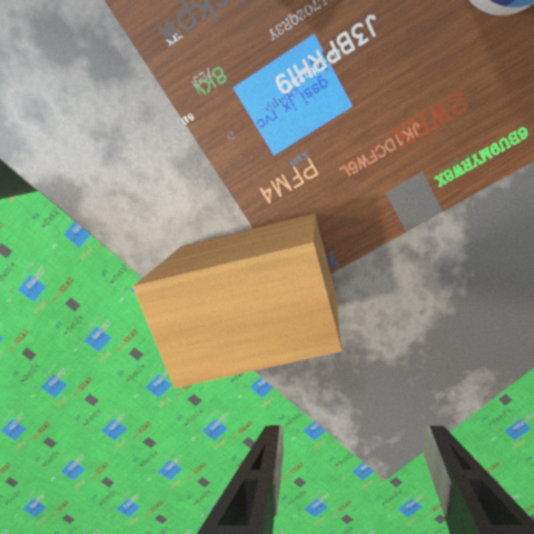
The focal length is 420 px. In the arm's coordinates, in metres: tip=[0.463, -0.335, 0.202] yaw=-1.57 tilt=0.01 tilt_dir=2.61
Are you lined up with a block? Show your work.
Block: pixel (243, 303)
Where the gripper would land: (336, 287)
Offset right in the image ~ -0.047 m
Offset up in the image ~ 0.019 m, ignoring height (the point only appears below the landing spot because of the viewpoint)
Image right, in the arm's axes = (cos(yaw), sin(yaw)) = (cos(-1.57), sin(-1.57)) = (0.001, -1.000)
Image up, in the arm's axes = (-sin(yaw), cos(yaw)) = (1.000, 0.001)
Move = offset right * image right + offset up * image up = -0.047 * (0.001, -1.000) + 0.019 * (1.000, 0.001) = (0.019, 0.047) m
Goal = tip + move = (0.463, -0.335) + (0.019, 0.047) = (0.482, -0.288) m
Length of the move = sqrt(0.019**2 + 0.047**2) = 0.051 m
Lined up (within 0.02 m)? 0.051 >= 0.02, so no
